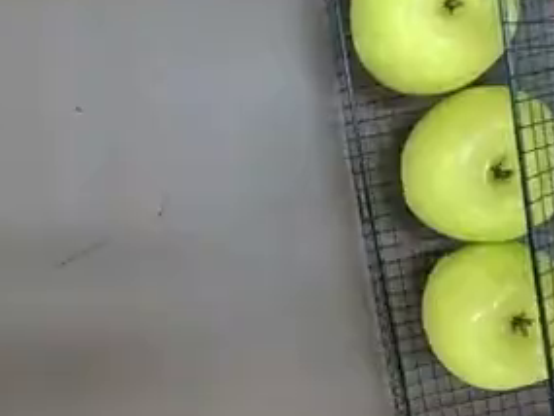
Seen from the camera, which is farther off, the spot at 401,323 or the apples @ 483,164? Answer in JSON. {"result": "spot at 401,323"}
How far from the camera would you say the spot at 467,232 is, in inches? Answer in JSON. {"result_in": 21.1}
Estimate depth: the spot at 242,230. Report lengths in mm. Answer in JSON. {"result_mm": 593}
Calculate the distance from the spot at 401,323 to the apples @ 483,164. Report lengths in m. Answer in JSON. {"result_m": 0.161}
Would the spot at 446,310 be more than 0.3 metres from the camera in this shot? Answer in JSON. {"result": true}
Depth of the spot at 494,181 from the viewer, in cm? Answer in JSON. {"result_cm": 52.2}
